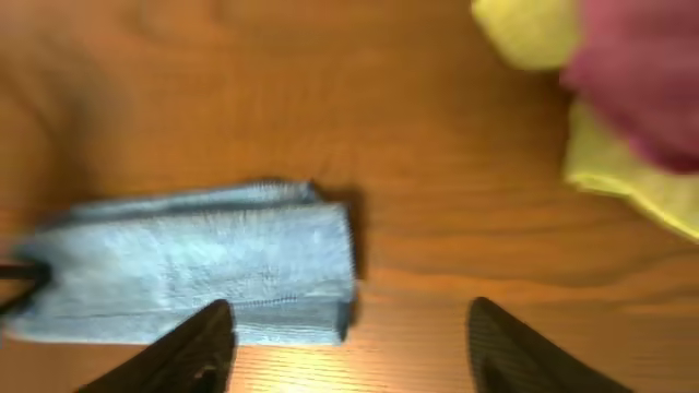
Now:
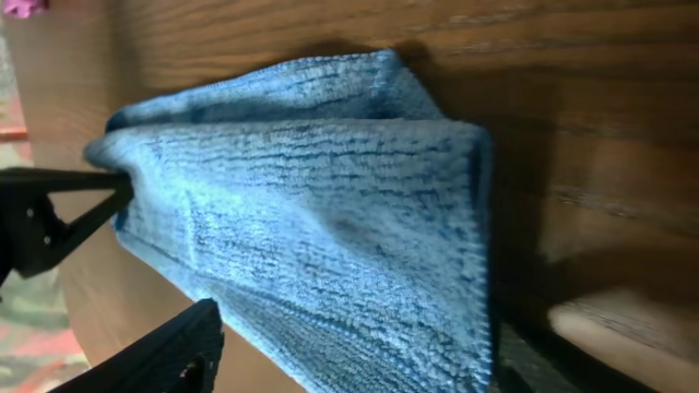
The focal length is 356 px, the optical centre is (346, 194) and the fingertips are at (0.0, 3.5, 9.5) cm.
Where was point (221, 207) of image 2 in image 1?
[201, 262]
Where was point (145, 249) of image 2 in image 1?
[79, 323]
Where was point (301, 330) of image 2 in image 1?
[263, 312]
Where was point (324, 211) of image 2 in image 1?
[284, 243]
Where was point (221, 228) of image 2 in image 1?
[195, 276]
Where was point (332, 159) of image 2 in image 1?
[297, 218]
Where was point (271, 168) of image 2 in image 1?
[262, 228]
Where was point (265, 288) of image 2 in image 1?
[236, 300]
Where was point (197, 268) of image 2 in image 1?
[169, 308]
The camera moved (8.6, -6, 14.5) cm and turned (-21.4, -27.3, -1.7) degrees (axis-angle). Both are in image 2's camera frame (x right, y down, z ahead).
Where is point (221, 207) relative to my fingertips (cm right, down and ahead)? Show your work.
Match in image 1: (201, 262)
Lens distortion: small
Without the rotation = (201, 262) rotated by (21.4, 27.3, 1.7) degrees = (380, 123)
Shift in x = 380 - 221 = 159 px
Pixels from centre = 380 - 346 = 34 px
Depth = (focal length * move right - pixels from centre * move ahead) / shift = (356 * 8.6 - 34 * 14.5) / 159 = (3061.6 - 493) / 159 = 2568.6 / 159 = 16.2 cm
Right of the camera = (x - centre x) * depth / focal length = (221 - 346) * 16.2 / 356 = -5.7 cm
Down from the camera = (y - centre y) * depth / focal length = (207 - 194) * 16.2 / 356 = 0.6 cm
Offset = (right, down, depth) - fingertips = (-5.7, 0.6, 16.2) - (0.0, 3.5, 9.5) = (-5.7, -2.9, 6.7) cm
Would closing now pinch that exact spot? no
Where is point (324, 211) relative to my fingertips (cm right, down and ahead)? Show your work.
Match in image 1: (284, 243)
Lens distortion: small
Without the rotation = (284, 243) rotated by (21.4, 27.3, 1.7) degrees = (461, 106)
Shift in x = 461 - 324 = 137 px
Pixels from centre = 461 - 346 = 115 px
Depth = (focal length * move right - pixels from centre * move ahead) / shift = (356 * 8.6 - 115 * 14.5) / 137 = (3061.6 - 1667.5) / 137 = 1394.1 / 137 = 10.2 cm
Right of the camera = (x - centre x) * depth / focal length = (324 - 346) * 10.2 / 356 = -0.6 cm
Down from the camera = (y - centre y) * depth / focal length = (211 - 194) * 10.2 / 356 = 0.5 cm
Offset = (right, down, depth) - fingertips = (-0.6, 0.5, 10.2) - (0.0, 3.5, 9.5) = (-0.6, -3.0, 0.7) cm
Would closing now pinch that exact spot? no
